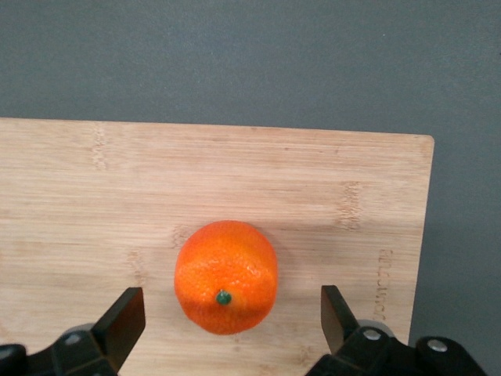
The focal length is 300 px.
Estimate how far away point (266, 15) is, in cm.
21.5
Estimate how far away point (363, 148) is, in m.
0.214
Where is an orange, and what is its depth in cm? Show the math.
Location: (227, 269)
Edges: (226, 220), (226, 334)
Size in pixels = 334 − 220 = 114 px
Physical size ≈ 7.2 cm
Depth = focal length × physical size / size in pixels = 300 × 7.2 / 114 = 18.9 cm
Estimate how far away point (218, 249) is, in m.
0.179
